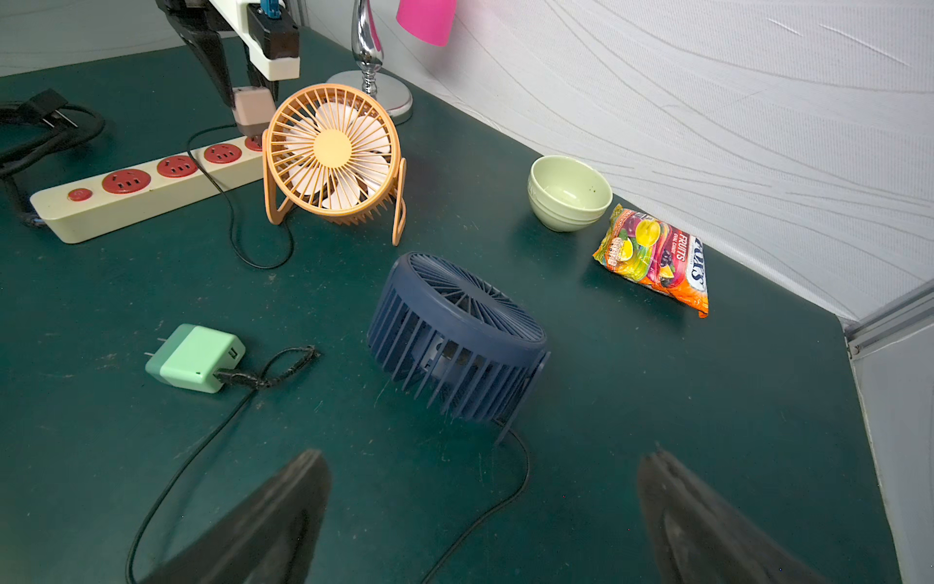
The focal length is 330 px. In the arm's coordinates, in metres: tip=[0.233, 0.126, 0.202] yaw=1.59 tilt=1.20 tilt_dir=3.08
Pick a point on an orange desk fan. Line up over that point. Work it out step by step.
Orange desk fan: pixel (332, 156)
Spot straight below the gripper: (427, 550)
Error right in the picture: about -0.143 m
Error up in the picture: about 0.305 m
Picture right, in the arm's axes = (cos(yaw), sin(yaw)) = (cos(1.59), sin(1.59)) = (-0.019, 1.000)
Picture up, in the arm's axes = (-sin(yaw), cos(yaw)) = (-1.000, -0.019)
Move = error right * picture right + error up * picture up = -0.143 * (-0.019, 1.000) + 0.305 * (-1.000, -0.019) = (-0.302, -0.149) m
New position = tip + move = (0.233, 0.126) + (-0.302, -0.149) = (-0.069, -0.023) m
Length of the move = sqrt((-0.302)^2 + (-0.149)^2) = 0.337 m
Already lined up (within 0.02 m)? 0.337 >= 0.02, so no
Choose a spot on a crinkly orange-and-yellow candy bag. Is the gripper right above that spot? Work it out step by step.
Crinkly orange-and-yellow candy bag: pixel (650, 252)
Spot straight below the gripper: (427, 550)
Error right in the picture: about 0.255 m
Error up in the picture: about 0.295 m
Picture right, in the arm's axes = (cos(yaw), sin(yaw)) = (cos(1.59), sin(1.59)) = (-0.019, 1.000)
Picture up, in the arm's axes = (-sin(yaw), cos(yaw)) = (-1.000, -0.019)
Move = error right * picture right + error up * picture up = 0.255 * (-0.019, 1.000) + 0.295 * (-1.000, -0.019) = (-0.300, 0.249) m
New position = tip + move = (0.233, 0.126) + (-0.300, 0.249) = (-0.067, 0.375) m
Length of the move = sqrt((-0.300)^2 + 0.249^2) = 0.390 m
Lined up (within 0.02 m)? 0.390 >= 0.02, so no
